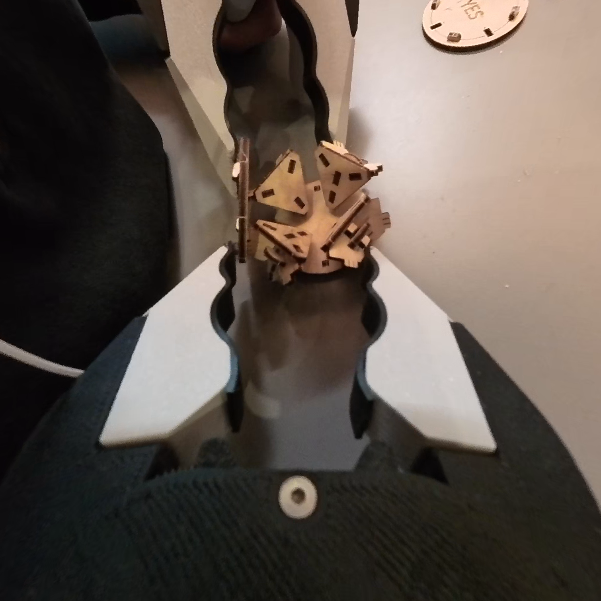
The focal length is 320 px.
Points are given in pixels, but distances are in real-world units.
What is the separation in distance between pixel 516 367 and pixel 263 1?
0.223 m

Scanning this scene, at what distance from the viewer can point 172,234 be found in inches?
7.62

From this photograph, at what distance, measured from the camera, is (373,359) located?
8.0 centimetres

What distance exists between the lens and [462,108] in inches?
6.28

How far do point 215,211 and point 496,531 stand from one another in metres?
0.183

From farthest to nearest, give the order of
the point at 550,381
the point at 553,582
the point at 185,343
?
the point at 550,381
the point at 185,343
the point at 553,582

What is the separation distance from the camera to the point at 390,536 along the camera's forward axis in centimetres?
4.9

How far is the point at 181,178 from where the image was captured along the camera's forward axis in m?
0.203

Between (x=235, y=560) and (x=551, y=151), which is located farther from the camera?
(x=551, y=151)

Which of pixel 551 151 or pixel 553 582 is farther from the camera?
pixel 551 151

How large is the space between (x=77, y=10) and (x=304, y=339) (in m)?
0.189

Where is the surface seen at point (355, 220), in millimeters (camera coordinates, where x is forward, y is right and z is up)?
(133, 23, 35)

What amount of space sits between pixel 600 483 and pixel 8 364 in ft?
0.641

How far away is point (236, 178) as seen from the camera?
0.443 ft

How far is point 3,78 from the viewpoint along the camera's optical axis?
0.333ft

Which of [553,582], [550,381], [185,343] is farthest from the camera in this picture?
[550,381]

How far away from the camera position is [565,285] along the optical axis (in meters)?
0.130

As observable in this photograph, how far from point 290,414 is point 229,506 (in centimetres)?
10.0

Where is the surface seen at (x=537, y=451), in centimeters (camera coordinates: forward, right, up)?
(6.3, 4.4, -2.8)

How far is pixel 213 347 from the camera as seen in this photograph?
8.3cm

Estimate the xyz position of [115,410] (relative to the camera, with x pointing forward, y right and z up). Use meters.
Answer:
(0.068, -0.038, -0.022)
